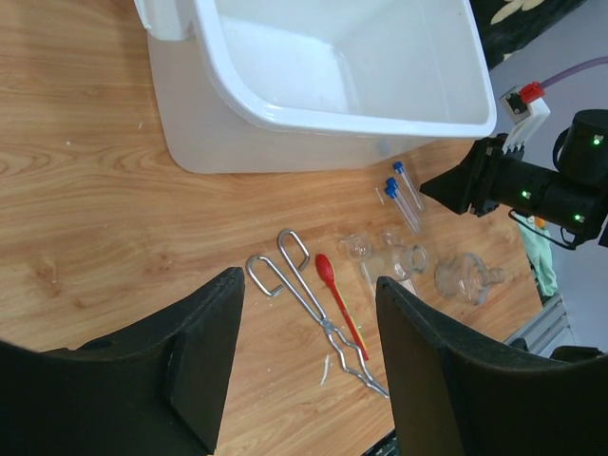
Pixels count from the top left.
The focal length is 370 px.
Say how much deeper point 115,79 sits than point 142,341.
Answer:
277 millimetres
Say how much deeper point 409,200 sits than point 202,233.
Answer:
195 millimetres
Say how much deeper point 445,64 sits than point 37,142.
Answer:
124 millimetres
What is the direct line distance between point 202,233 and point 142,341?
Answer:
309 millimetres
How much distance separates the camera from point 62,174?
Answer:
312 millimetres
